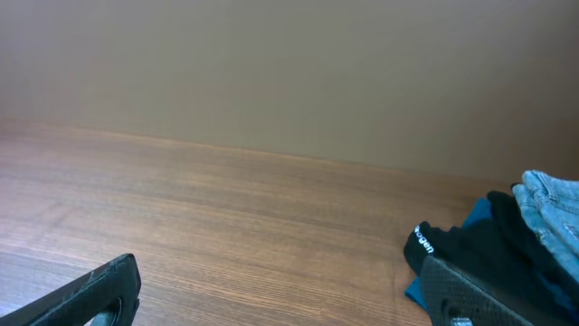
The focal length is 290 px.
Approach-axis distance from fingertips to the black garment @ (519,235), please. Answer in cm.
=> 23 cm.
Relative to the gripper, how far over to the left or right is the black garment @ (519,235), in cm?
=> Right by 29 cm.
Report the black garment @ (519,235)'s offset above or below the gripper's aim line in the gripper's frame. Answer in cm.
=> Down by 17 cm.
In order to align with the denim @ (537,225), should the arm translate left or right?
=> Right.
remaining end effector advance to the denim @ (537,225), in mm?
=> 228 mm.
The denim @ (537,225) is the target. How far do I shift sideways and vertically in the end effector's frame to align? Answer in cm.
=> Right by 31 cm / down by 15 cm.
